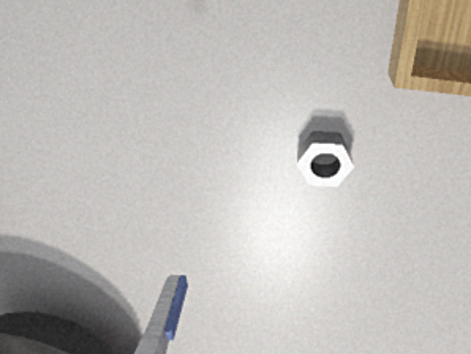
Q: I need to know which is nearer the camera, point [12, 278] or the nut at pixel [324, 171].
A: the nut at pixel [324, 171]
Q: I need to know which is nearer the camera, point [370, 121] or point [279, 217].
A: point [370, 121]
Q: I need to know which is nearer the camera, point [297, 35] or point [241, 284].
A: point [297, 35]
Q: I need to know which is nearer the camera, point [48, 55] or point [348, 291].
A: point [48, 55]
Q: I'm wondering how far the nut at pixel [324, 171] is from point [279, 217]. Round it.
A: around 3 cm
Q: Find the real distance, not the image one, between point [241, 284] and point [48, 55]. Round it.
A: around 15 cm
